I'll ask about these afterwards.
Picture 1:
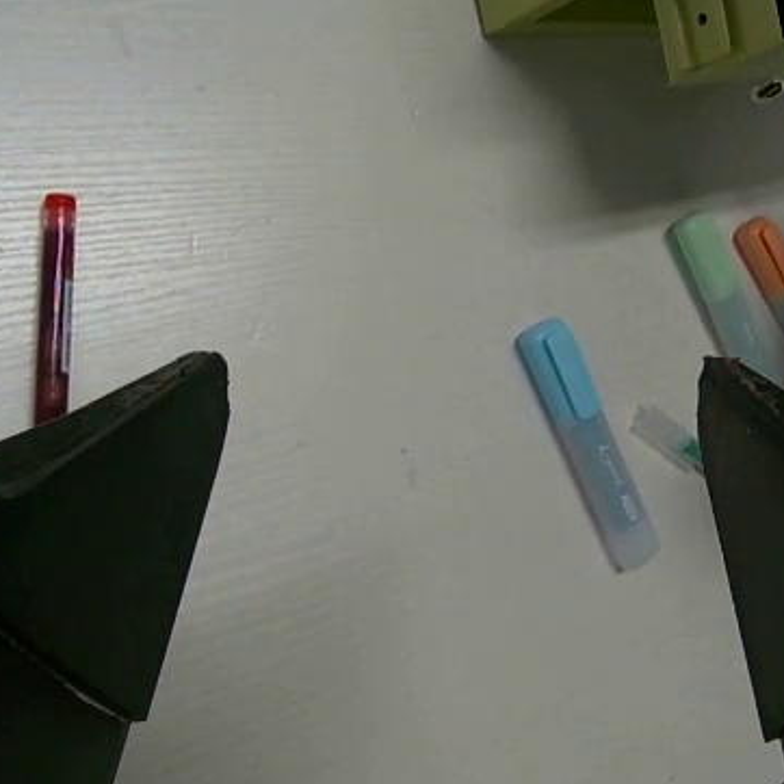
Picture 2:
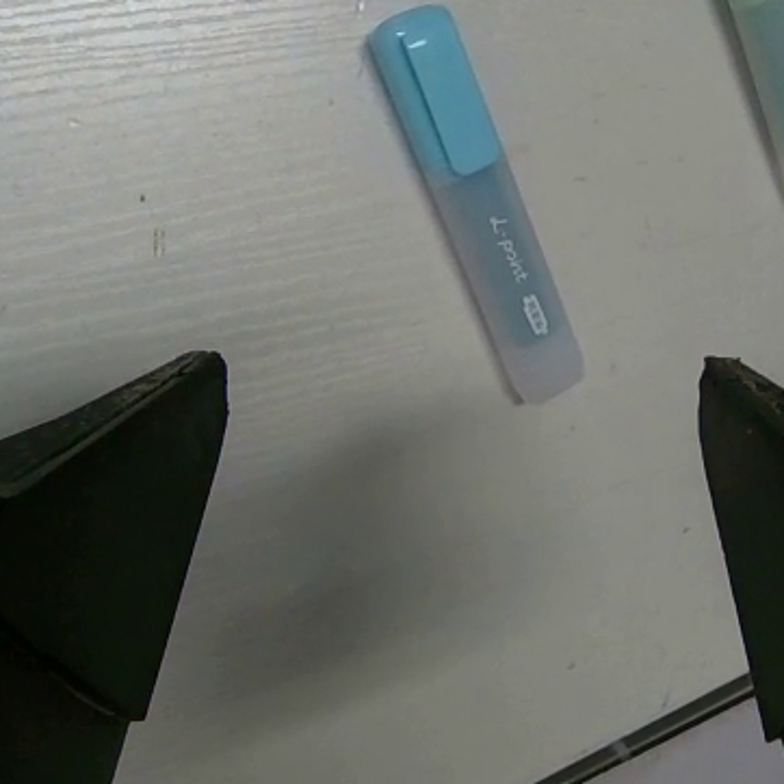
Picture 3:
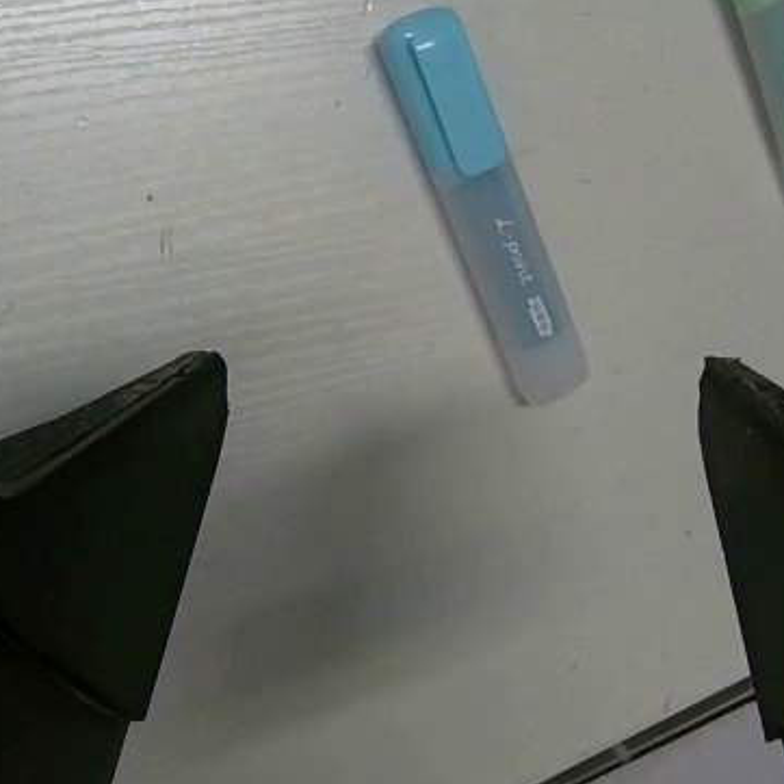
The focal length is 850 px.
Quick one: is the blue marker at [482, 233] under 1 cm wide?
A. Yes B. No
B
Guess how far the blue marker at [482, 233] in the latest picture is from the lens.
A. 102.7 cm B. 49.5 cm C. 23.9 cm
C
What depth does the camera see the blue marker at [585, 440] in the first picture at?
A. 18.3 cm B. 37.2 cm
B
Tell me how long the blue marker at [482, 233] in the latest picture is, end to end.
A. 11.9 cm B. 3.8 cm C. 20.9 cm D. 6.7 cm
A
